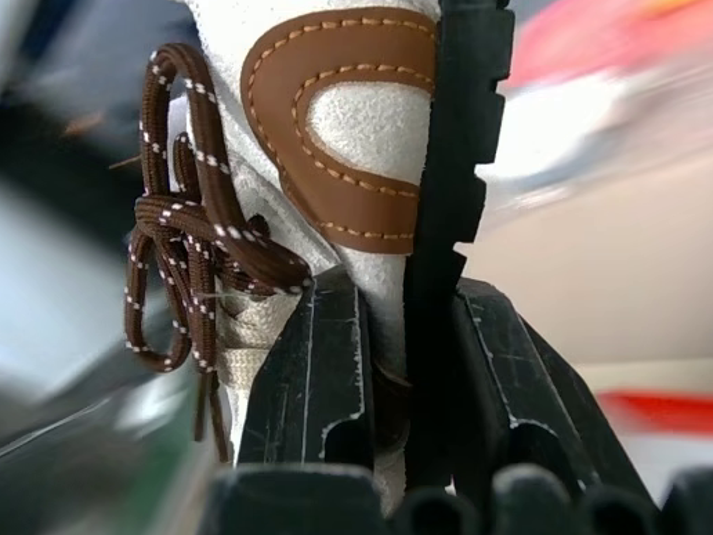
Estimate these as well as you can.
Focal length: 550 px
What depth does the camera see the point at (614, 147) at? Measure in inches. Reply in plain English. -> The z-distance from the camera to the point at (614, 147) is 12.5 inches.
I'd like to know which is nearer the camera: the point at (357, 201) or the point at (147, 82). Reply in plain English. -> Measured from the camera, the closer of the point at (357, 201) and the point at (147, 82) is the point at (357, 201).
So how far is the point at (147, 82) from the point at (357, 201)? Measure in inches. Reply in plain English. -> The estimated distance from the point at (357, 201) to the point at (147, 82) is 2.1 inches.
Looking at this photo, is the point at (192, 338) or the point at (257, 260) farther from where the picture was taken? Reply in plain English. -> Of the point at (192, 338) and the point at (257, 260), the one sitting further away is the point at (192, 338).
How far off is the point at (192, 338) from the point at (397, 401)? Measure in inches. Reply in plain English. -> The vector from the point at (397, 401) to the point at (192, 338) has a length of 2.0 inches.
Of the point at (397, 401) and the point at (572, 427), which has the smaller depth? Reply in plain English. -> Of the point at (397, 401) and the point at (572, 427), the camera is closer to the point at (572, 427).
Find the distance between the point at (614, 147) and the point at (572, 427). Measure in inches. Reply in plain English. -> The Euclidean distance from the point at (614, 147) to the point at (572, 427) measures 11.7 inches.
